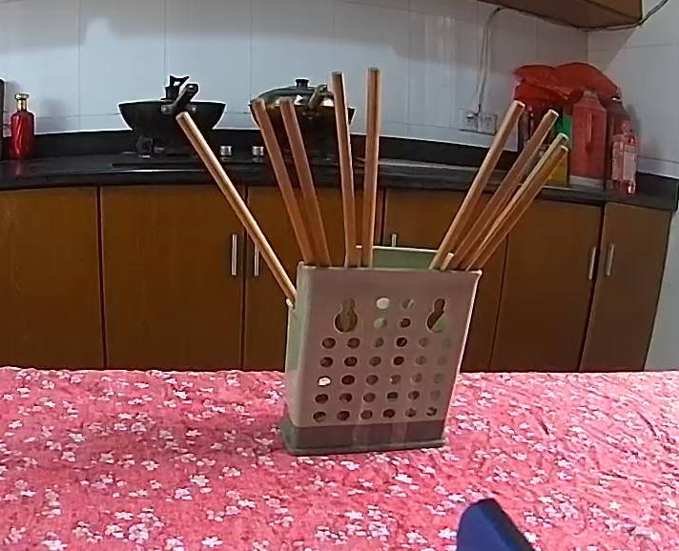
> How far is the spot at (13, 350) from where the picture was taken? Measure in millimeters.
Roughly 1377 mm
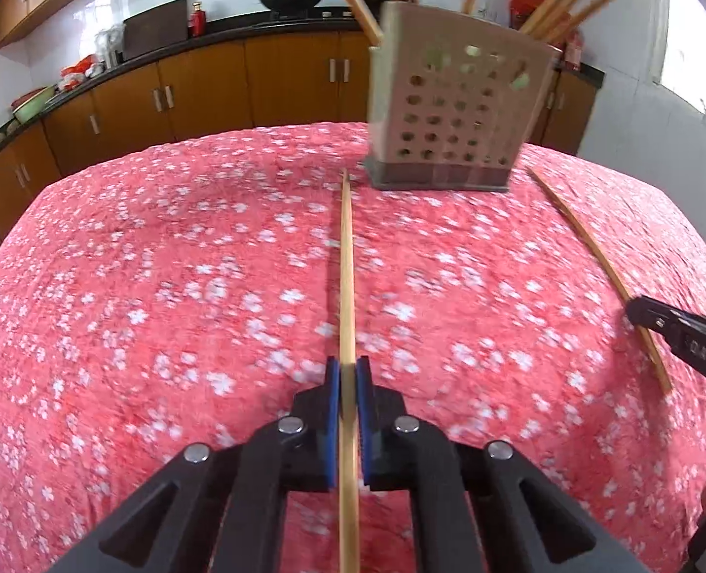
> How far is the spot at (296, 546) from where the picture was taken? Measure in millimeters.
Roughly 78 mm
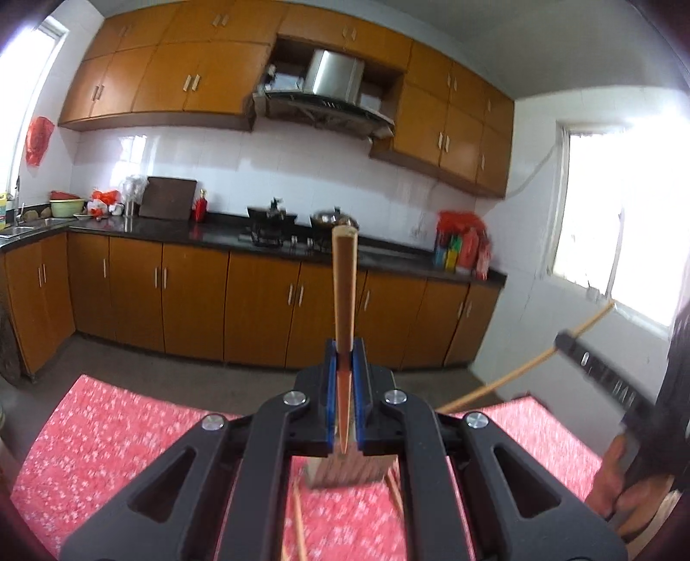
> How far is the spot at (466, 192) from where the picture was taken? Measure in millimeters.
Roughly 2077 mm
